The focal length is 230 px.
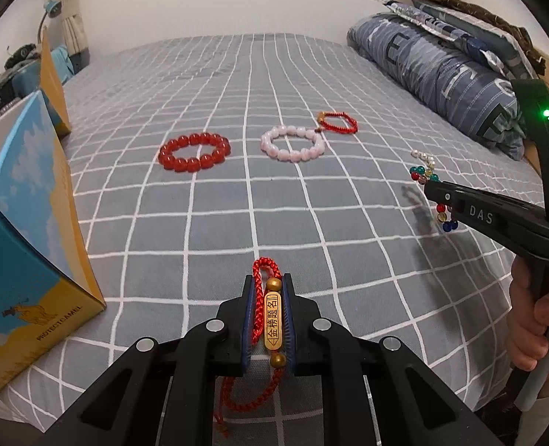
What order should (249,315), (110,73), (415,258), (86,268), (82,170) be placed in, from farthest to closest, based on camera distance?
1. (110,73)
2. (82,170)
3. (415,258)
4. (86,268)
5. (249,315)

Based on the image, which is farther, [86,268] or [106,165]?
[106,165]

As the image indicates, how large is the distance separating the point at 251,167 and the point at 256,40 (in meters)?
0.94

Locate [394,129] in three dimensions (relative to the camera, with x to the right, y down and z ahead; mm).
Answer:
(210, -164, 332)

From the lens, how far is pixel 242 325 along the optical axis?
0.08 metres

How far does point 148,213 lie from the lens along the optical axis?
169 millimetres

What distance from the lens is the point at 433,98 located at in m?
0.52

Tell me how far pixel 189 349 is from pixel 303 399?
0.247 feet

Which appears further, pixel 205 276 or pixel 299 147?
pixel 299 147

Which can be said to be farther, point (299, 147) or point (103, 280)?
point (299, 147)

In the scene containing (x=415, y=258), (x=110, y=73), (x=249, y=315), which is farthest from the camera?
(x=110, y=73)

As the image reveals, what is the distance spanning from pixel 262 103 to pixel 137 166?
0.23 meters

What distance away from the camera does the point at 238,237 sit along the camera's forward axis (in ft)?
0.53

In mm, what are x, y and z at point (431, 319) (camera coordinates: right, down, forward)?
(116, 69, 126)

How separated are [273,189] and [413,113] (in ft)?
1.62

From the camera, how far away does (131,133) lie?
254 millimetres

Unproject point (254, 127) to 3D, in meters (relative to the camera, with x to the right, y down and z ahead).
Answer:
(-0.024, -0.121, 0.269)

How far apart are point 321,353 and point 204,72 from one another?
66.7 cm

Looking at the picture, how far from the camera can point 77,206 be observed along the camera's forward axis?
0.17m

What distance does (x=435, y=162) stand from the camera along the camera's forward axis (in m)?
0.28

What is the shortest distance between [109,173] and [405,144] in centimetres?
40.3

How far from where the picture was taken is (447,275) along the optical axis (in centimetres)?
15.5

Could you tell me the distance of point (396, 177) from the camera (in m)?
0.23
